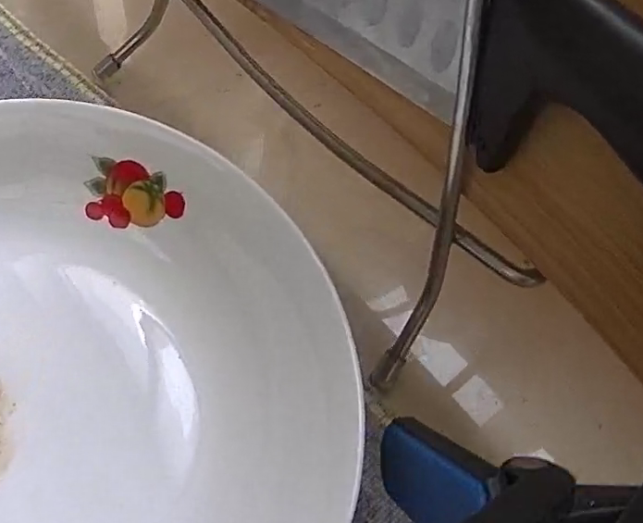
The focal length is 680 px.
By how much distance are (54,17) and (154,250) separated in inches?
5.14

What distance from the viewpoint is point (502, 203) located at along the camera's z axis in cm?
15.7

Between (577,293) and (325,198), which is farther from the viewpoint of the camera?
(325,198)

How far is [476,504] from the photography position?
0.331 ft

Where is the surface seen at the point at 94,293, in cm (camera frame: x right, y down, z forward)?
(-6.3, 0.9, 18.6)

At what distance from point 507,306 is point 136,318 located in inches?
4.48

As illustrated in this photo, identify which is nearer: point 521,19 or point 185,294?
point 521,19

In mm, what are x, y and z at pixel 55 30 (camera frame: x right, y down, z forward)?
(-103, -93, 249)

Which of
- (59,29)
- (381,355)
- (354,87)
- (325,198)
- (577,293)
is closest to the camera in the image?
(577,293)

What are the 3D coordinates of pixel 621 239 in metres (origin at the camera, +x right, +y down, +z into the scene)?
(0.065, -0.005, 0.138)

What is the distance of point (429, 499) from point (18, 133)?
0.152 meters

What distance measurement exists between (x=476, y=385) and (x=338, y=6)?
11.2 centimetres

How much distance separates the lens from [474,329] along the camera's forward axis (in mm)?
207

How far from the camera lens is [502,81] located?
135mm

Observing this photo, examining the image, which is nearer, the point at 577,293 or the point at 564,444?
the point at 577,293

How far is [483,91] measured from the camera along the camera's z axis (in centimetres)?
14.0

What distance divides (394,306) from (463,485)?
0.340 feet

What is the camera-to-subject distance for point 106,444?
6.47 inches

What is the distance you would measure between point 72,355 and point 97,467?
32 mm

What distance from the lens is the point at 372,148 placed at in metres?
0.235

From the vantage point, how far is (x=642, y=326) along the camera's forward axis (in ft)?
0.467

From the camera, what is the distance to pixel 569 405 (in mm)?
200

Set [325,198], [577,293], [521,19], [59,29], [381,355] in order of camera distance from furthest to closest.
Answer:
[59,29], [325,198], [381,355], [577,293], [521,19]
